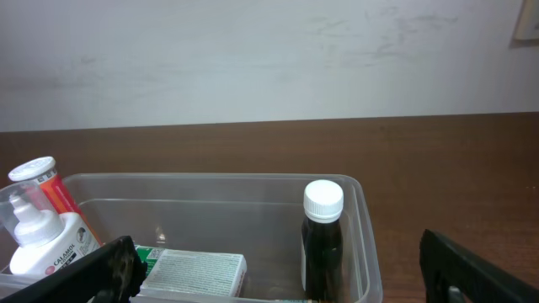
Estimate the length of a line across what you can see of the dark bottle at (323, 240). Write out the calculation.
Real size ≈ 3.2 cm
Edge pixels: (302, 240), (342, 241)
Size in pixels = sqrt((342 - 302)^2 + (241 - 240)^2) = 40 px
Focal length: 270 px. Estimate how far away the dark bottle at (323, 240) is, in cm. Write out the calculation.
Distance = focal length * real size / size in pixels = 270 * 3.2 / 40 = 21.6 cm
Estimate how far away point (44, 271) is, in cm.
21.1
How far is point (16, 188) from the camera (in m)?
0.236
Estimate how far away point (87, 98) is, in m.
0.708
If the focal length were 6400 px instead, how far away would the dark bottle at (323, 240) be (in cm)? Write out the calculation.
Distance = focal length * real size / size in pixels = 6400 * 3.2 / 40 = 512.0 cm
